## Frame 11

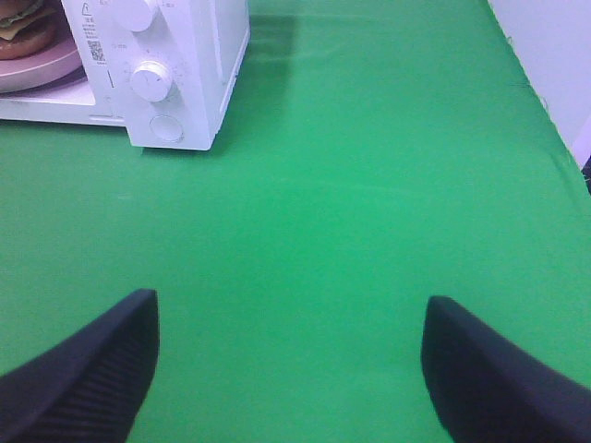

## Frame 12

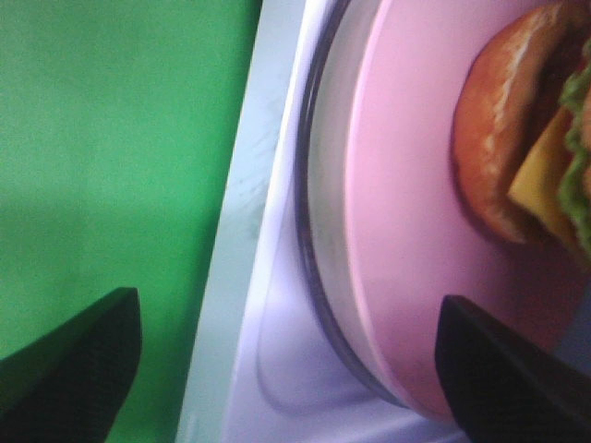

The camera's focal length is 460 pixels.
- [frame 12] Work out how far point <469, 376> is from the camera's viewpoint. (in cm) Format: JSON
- {"value_cm": 10.6}
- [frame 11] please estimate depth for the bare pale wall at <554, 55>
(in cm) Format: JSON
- {"value_cm": 60.7}
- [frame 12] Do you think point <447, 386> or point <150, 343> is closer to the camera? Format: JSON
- {"value": "point <447, 386>"}
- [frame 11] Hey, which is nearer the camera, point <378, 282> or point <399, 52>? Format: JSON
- {"value": "point <378, 282>"}
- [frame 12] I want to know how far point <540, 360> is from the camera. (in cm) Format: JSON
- {"value_cm": 8.9}
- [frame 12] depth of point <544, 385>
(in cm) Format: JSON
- {"value_cm": 8.0}
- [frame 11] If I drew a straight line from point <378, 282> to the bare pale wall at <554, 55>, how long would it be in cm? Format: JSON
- {"value_cm": 41.5}
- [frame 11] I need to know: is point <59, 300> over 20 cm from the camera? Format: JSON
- {"value": true}
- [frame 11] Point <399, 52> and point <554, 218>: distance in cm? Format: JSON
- {"value_cm": 35.7}
